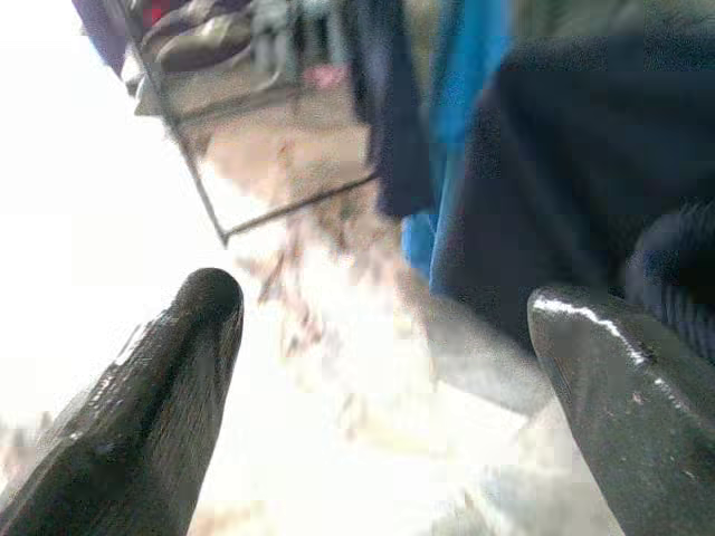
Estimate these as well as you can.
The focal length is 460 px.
Operator: By what amount is the spot at pixel <316, 351> deeper than the spot at pixel <182, 333>?
1: 534 cm
2: 155 cm
3: 83 cm
4: 288 cm
Robot: 3
Operator: By what amount is the spot at pixel <391, 274> deeper than the spot at pixel <140, 382>?
1: 337 cm
2: 98 cm
3: 53 cm
4: 181 cm
Robot: 2
Operator: Find the distance between the spot at pixel <324, 261> and the camera.
1: 108 cm
2: 51 cm
Robot: 1
